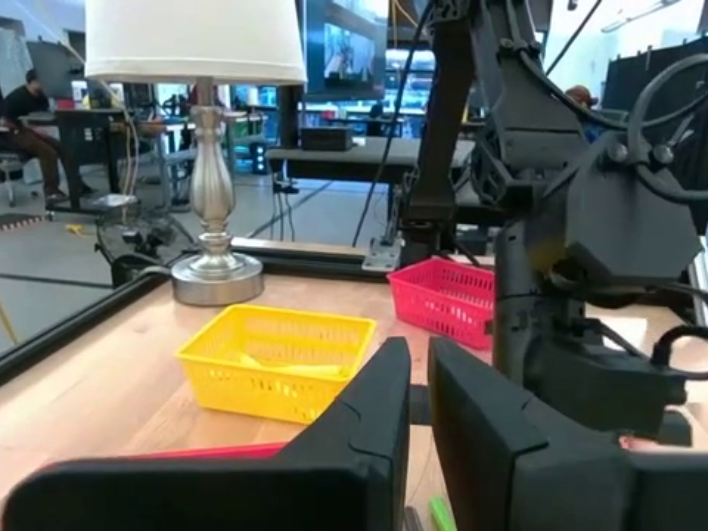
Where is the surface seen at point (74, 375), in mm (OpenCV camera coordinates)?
(-271, 107, 466)

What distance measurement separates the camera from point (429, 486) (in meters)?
0.337

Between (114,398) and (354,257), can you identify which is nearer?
(114,398)

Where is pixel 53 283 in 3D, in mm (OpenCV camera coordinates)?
(-1742, 108, 2799)

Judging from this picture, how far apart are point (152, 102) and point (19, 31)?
63.14 inches

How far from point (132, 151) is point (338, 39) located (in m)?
3.210

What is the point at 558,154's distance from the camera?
0.309 m

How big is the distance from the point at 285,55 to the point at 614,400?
0.498 m

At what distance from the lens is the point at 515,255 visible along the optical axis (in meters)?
0.289

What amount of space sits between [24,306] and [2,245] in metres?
1.260

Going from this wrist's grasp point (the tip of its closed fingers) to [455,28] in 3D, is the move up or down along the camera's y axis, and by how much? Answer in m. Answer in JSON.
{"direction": "up", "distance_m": 0.249}

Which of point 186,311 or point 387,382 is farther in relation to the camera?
point 186,311

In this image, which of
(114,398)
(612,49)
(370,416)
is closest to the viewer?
(370,416)

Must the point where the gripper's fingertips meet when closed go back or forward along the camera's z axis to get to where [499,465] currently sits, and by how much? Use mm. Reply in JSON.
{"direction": "back", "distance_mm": 47}

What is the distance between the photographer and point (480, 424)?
6.8 centimetres

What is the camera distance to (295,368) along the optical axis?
18.34 inches

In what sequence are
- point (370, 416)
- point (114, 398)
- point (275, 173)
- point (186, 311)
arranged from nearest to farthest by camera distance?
point (370, 416), point (114, 398), point (186, 311), point (275, 173)

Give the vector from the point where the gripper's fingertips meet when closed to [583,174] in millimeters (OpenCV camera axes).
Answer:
(97, -64, 118)

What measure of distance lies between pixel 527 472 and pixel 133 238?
8.908 feet

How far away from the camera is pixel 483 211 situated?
98.7cm

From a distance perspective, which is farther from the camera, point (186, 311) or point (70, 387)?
point (186, 311)

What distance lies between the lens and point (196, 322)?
0.581 meters

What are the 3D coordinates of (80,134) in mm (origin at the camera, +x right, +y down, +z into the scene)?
(-2130, -1016, 3759)

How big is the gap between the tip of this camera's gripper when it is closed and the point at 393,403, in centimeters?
3.7

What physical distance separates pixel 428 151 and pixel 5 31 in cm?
515.2

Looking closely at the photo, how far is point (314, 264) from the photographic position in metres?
0.749

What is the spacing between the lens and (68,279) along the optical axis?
287.5 cm
